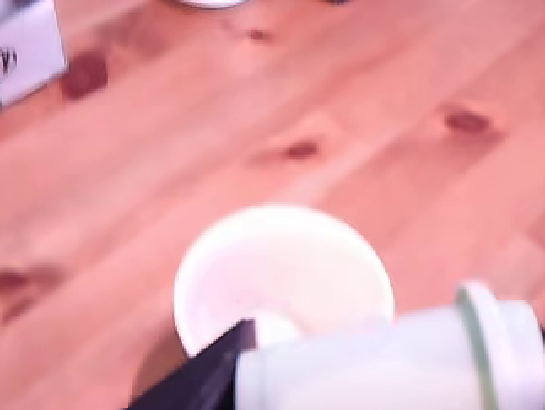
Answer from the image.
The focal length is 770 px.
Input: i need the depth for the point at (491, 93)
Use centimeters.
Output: ~47.9 centimetres
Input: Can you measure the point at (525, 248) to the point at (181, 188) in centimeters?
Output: ~18.8 centimetres
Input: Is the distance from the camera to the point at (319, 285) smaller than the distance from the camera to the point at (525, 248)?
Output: Yes
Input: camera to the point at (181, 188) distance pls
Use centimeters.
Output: ~41.5 centimetres
